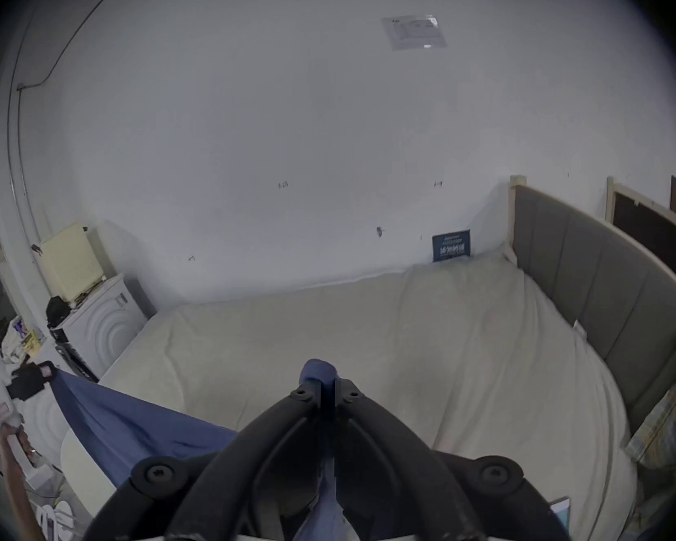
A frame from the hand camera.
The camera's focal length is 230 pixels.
depth at pixel (244, 237)	40.5 in
pixel (483, 285) z distance from camera	28.8 in
direct distance pixel (466, 252)–pixel (427, 239)	8.1 in
farther of pixel (192, 405) and pixel (185, 312)	Pixel (185, 312)
point-to-point distance pixel (483, 285)–pixel (192, 405)	41.4 in
camera-to-pixel (490, 242) distance	36.3 in
